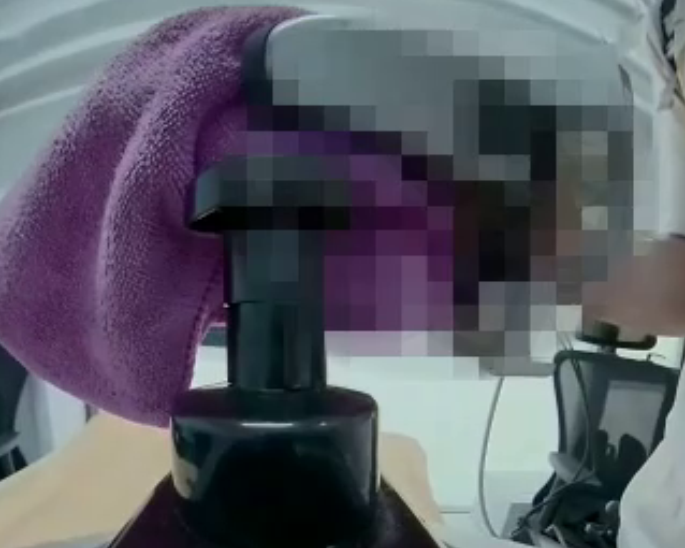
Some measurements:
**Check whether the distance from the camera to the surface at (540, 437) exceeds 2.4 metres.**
No

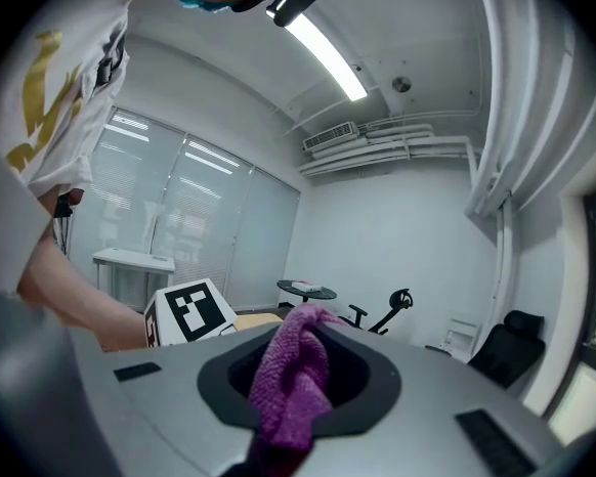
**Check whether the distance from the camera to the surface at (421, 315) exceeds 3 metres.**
No

